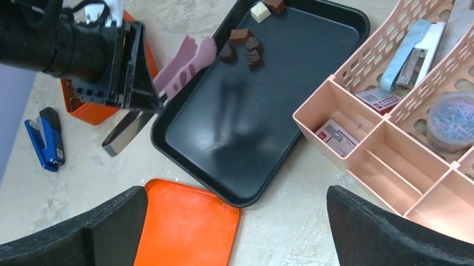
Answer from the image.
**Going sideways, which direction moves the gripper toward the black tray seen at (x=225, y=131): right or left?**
left

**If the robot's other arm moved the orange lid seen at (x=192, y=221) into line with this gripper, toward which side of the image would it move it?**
right

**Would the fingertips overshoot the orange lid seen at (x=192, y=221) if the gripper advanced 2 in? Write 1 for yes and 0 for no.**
0

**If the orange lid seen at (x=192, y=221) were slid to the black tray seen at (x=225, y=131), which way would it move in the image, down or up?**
up

